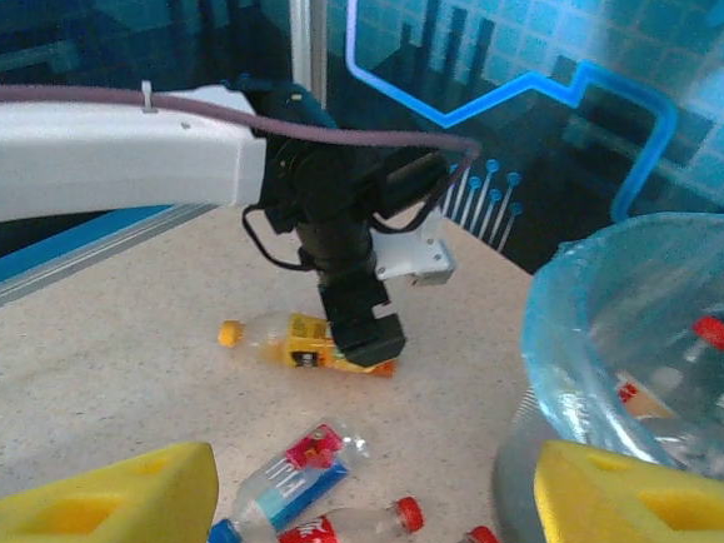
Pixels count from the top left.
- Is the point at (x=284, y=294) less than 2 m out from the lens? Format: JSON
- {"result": true}
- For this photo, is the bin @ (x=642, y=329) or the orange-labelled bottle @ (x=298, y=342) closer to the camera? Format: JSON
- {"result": "bin"}
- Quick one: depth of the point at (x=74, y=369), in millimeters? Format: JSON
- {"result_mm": 561}
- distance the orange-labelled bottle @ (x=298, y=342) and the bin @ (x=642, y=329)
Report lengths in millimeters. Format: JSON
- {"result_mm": 337}
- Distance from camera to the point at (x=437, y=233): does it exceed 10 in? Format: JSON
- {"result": true}
